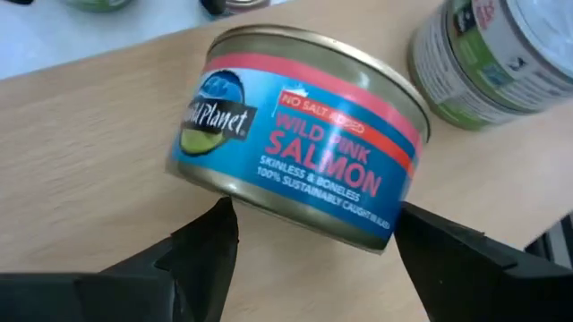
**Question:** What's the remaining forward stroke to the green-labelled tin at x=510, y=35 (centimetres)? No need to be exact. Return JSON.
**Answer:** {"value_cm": 4}

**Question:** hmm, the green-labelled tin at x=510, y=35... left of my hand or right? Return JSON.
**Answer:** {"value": "right"}

